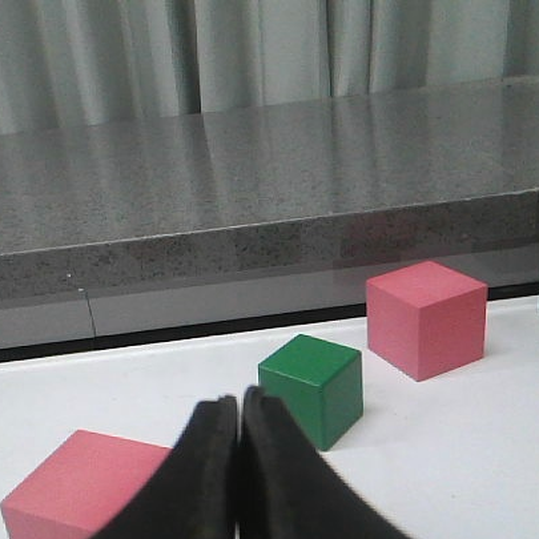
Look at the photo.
The horizontal offset in the image from the tool tip to the green cube near column 314, row 373 is 5.1 centimeters to the right.
Only counting the approach direction, the green cube near column 314, row 373 is forward of the fingertip plane by 26.0 centimeters.
